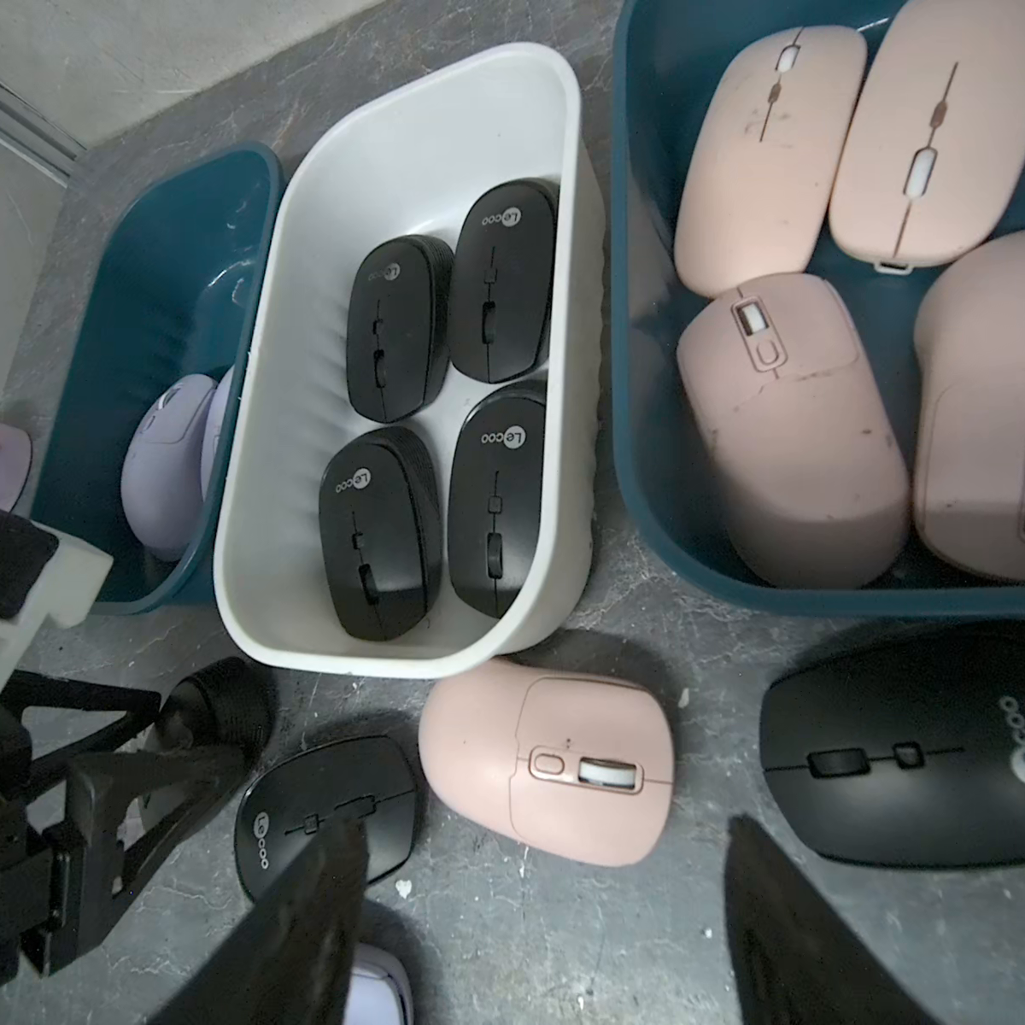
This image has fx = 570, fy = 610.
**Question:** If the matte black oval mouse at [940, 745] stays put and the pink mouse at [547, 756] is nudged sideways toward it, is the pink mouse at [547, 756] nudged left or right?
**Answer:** right

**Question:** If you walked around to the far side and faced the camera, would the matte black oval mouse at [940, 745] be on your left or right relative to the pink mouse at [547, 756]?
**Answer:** left

